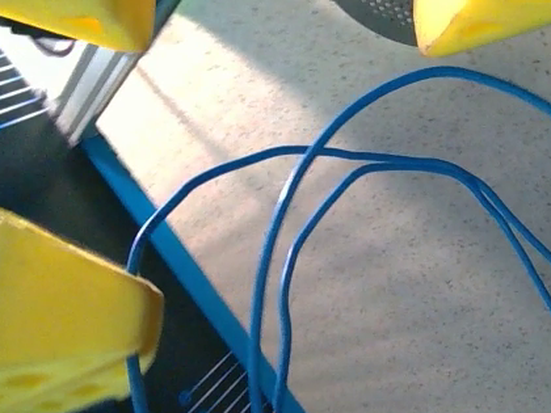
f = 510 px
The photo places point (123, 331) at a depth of 4.4 in.
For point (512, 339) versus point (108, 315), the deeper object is point (512, 339).
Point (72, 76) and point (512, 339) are 22.9 in apart.
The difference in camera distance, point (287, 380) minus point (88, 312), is 22.3 in.
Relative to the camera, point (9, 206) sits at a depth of 25.3 in.
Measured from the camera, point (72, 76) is 25.6 in away.
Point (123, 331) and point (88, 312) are 0.3 in apart.
